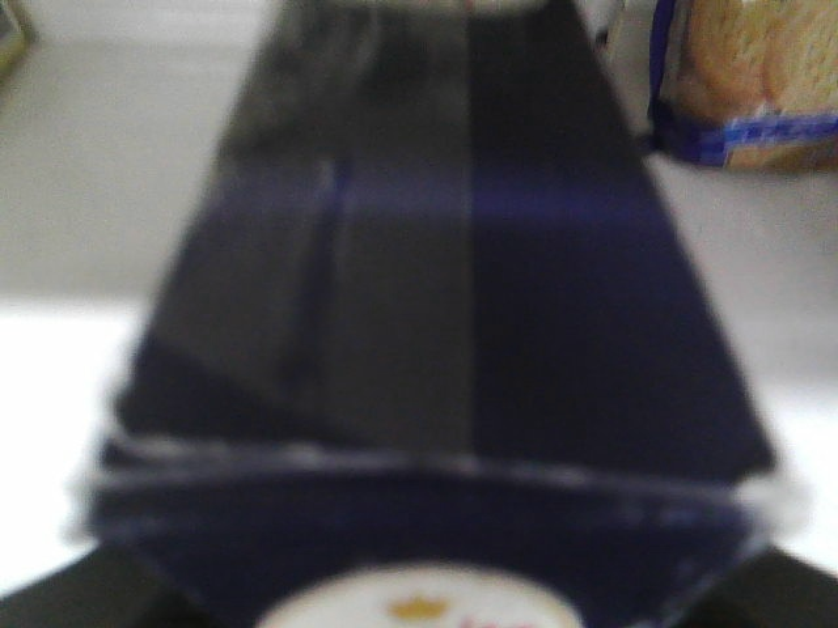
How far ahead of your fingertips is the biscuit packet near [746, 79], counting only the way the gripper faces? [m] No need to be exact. 0.13 meters forward.
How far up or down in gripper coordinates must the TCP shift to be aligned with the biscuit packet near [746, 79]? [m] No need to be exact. Move 0.06 meters up.
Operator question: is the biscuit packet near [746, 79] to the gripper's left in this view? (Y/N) N
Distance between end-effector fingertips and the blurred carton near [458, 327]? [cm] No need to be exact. 6 centimeters from the fingertips.
